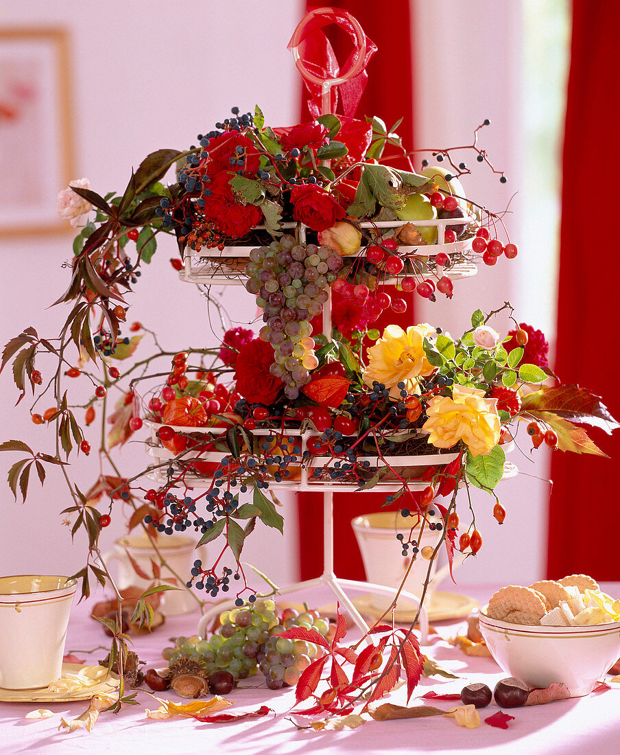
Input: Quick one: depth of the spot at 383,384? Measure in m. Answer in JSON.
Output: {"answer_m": 1.23}
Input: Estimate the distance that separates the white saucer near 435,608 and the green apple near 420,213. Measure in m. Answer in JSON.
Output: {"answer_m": 0.49}
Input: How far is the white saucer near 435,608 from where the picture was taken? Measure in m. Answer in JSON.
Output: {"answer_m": 1.51}
